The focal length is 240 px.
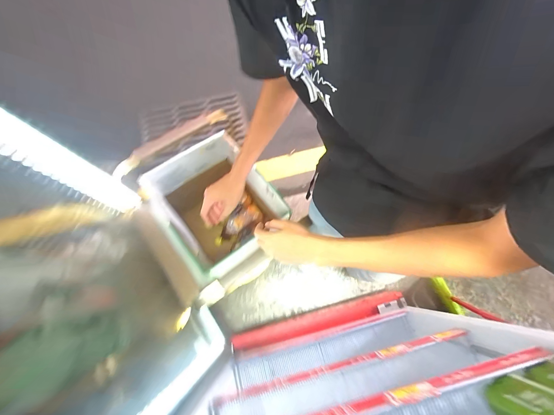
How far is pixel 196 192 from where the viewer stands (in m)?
0.881

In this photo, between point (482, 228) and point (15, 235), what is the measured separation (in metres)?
2.226

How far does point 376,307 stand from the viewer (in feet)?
3.988

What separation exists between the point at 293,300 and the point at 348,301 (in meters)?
0.316

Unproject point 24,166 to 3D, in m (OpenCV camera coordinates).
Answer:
(-0.845, -0.138, 0.817)

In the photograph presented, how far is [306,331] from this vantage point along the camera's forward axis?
120.3 centimetres

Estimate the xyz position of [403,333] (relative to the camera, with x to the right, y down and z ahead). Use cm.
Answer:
(55.2, 55.1, 106.9)

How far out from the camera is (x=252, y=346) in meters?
1.170

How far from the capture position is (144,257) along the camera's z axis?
1558 mm

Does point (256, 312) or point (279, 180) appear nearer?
point (256, 312)

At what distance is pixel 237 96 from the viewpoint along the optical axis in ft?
6.423

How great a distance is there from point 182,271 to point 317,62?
4.373ft

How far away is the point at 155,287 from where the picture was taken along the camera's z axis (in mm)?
1624

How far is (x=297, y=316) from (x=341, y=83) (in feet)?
4.414

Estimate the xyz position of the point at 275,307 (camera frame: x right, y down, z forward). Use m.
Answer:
(-0.009, 0.581, 1.424)

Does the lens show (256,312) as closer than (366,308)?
No

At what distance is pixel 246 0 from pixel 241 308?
144.1 cm

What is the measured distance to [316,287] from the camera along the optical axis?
57.86 inches

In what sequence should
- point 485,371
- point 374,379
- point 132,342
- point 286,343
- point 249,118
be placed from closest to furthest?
point 485,371 < point 374,379 < point 286,343 < point 132,342 < point 249,118

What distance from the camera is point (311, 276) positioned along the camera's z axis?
1488 mm

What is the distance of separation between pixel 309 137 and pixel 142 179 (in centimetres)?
133.4

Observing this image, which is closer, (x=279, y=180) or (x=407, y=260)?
(x=407, y=260)

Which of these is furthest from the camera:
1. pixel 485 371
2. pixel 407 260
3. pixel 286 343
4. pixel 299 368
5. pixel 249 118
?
pixel 249 118
